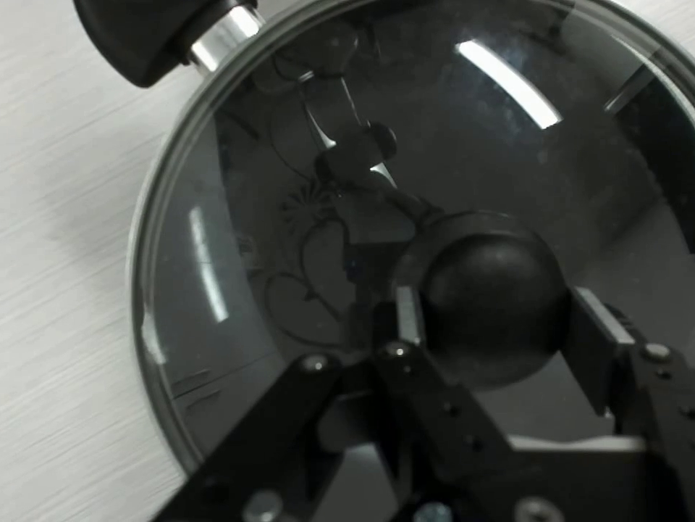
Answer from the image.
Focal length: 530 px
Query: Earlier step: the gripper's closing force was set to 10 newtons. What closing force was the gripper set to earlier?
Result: The gripper's closing force was set to 10 newtons.
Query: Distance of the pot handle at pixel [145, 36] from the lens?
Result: 212 mm
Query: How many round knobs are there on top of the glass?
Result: There is one round knob on top of the glass.
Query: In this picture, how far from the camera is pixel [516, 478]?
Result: 77 mm
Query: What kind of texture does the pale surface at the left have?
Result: Fine, streaky lines
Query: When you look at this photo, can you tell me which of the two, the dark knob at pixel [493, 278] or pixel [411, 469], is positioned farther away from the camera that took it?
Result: The dark knob at pixel [493, 278]
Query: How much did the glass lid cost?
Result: I can't tell the lid's price from this photo.
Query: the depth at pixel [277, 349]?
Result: 212 mm
